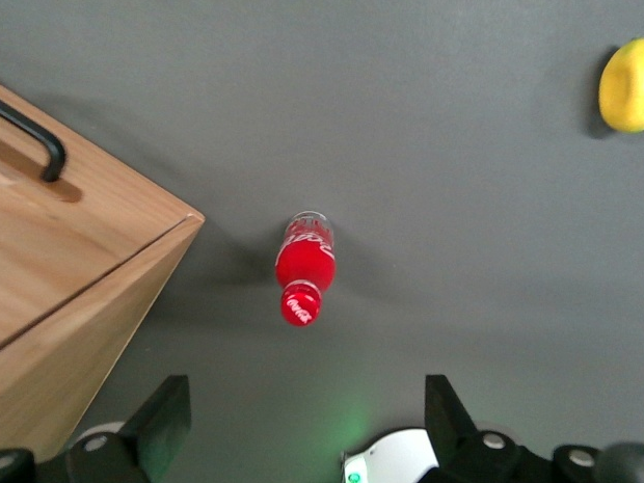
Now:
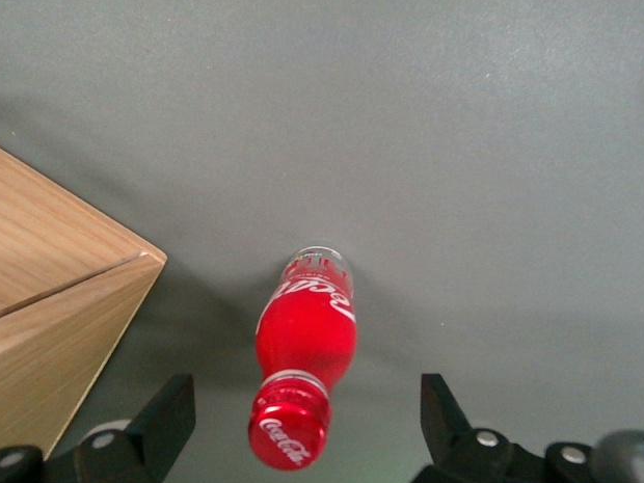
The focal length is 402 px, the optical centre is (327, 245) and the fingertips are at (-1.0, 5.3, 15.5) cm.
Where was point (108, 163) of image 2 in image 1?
[161, 149]
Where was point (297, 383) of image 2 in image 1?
[305, 285]
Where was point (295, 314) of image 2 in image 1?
[299, 253]
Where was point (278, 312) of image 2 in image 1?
[289, 252]
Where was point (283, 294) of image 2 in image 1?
[291, 242]
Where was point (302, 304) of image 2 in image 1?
[303, 248]
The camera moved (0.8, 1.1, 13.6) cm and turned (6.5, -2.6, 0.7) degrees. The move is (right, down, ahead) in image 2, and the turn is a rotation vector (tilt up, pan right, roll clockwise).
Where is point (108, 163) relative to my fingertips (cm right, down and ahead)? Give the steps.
Match in image 1: (161, 149)
Lens distortion: small
Corrected for the turn = (161, 149) rotated by (-6.5, 2.6, -0.7) degrees = (184, 199)
Disparity in x = 184 - 108 = 76 px
Pixels from centre = 184 - 327 = -143 px
Depth = (focal length · move right - pixels from centre · move ahead) / disparity = (402 · 0.8 - (-143) · 13.6) / 76 = (321.6 - (-1944.8)) / 76 = 2266.4 / 76 = 29.8 cm
Right of the camera ≈ -16.5 cm
Down from the camera ≈ -6.1 cm
From the fingertips = (right, down, depth) - fingertips = (-16.5, -6.1, 29.8) - (-1.0, 5.3, 15.5) = (-15.5, -11.4, 14.3) cm
Between the fingers? no
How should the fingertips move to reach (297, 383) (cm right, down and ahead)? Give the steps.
Match in image 1: (305, 285)
Lens distortion: small
Corrected for the turn = (305, 285) rotated by (-6.5, 2.6, -0.7) degrees = (324, 332)
Disparity in y = 332 - 383 = -51 px
Pixels from centre = 332 - 245 = 87 px
Depth = (focal length · move down - pixels from centre · move ahead) / disparity = (402 · 1.1 - 87 · 13.6) / (-51) = (442.2 - 1183.2) / (-51) = -741 / (-51) = 14.5 cm
Right of the camera = (x - centre x) · depth / focal length = (297 - 327) · 14.5 / 402 = -1.1 cm
Down from the camera = (y - centre y) · depth / focal length = (383 - 245) · 14.5 / 402 = 5.0 cm
From the fingertips = (right, down, depth) - fingertips = (-1.1, 5.0, 14.5) - (-1.0, 5.3, 15.5) = (-0.1, -0.3, -1.0) cm
Between the fingers? yes
